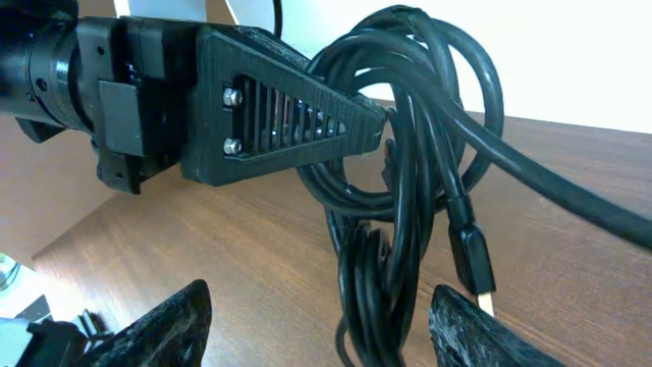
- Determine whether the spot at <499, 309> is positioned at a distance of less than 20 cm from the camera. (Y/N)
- N.
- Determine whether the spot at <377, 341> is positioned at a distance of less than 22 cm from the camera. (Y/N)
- Y.
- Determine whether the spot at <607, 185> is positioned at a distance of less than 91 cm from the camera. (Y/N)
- Y.
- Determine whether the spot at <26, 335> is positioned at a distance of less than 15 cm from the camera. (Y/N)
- N.
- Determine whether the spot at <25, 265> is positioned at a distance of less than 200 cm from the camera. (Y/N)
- Y.
